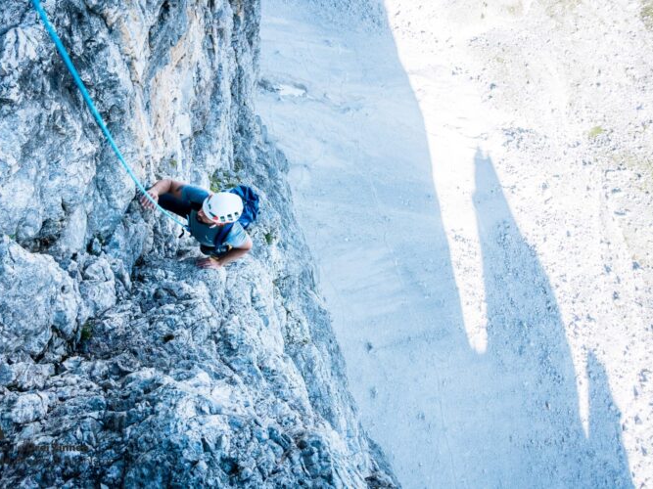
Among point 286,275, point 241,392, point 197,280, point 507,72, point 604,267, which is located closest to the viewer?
point 241,392

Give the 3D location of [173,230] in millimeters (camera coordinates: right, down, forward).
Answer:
(-2812, -260, 8939)

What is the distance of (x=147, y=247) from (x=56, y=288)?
8.04 ft

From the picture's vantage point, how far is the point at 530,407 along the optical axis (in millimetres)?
18307

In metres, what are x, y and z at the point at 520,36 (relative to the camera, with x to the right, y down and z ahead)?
(10.62, -11.42, 27.30)

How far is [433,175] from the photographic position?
2254 centimetres

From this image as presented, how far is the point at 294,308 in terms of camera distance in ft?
38.9

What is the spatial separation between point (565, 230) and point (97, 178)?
68.4ft

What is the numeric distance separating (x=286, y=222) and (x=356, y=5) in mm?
17368

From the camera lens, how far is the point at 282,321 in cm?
1085

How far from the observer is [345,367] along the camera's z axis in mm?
15354

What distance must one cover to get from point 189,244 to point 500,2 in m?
26.2

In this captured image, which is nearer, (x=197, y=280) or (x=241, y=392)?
(x=241, y=392)

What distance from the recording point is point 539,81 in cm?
2643

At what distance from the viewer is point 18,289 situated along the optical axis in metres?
5.25

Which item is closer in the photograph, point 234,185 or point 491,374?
point 234,185

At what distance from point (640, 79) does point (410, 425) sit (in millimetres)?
22224

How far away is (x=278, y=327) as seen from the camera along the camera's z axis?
9.88m

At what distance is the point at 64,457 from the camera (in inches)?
170

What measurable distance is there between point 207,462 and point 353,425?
8338mm

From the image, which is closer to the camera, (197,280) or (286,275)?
(197,280)

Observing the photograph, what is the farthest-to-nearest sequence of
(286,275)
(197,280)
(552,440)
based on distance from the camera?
(552,440)
(286,275)
(197,280)

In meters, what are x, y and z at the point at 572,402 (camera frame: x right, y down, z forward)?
(9.26, 5.97, 18.83)
